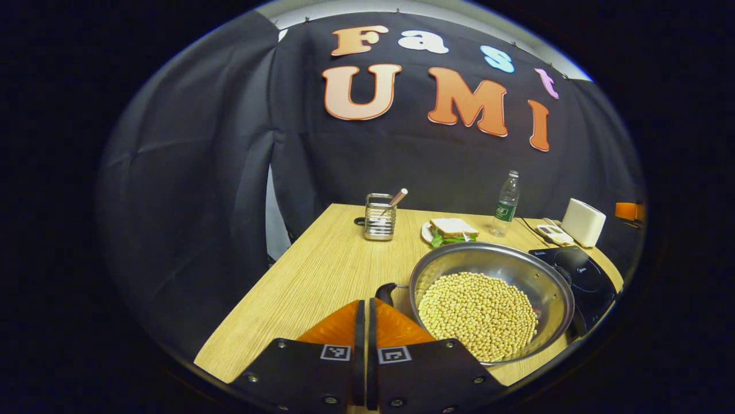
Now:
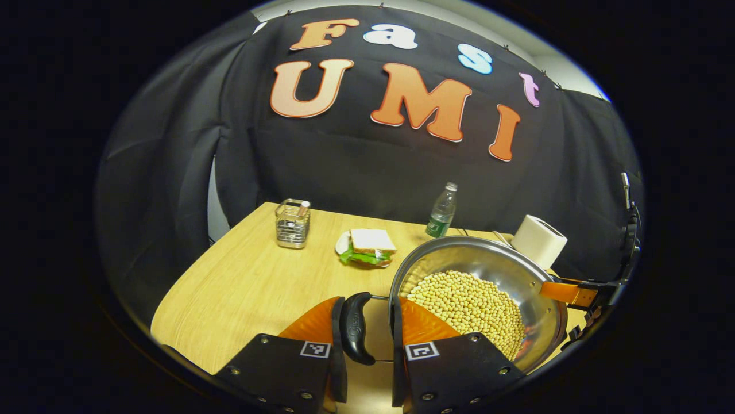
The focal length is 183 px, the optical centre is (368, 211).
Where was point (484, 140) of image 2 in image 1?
[524, 133]
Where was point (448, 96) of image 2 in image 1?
[488, 95]
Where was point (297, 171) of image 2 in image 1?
[361, 172]
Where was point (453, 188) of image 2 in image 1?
[516, 175]
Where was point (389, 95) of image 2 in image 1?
[440, 97]
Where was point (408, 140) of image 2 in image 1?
[463, 137]
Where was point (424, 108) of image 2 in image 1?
[471, 107]
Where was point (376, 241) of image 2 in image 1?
[459, 226]
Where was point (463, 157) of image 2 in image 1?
[511, 150]
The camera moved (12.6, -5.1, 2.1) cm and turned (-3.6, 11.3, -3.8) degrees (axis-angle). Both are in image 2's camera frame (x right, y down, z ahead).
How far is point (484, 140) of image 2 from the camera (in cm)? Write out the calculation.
Match in image 1: (524, 133)
Lens distortion: too large to triangulate
Depth by eye: about 57.7 cm
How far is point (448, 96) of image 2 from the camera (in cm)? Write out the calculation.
Match in image 1: (488, 95)
Lens distortion: too large to triangulate
Depth by eye: about 51.0 cm
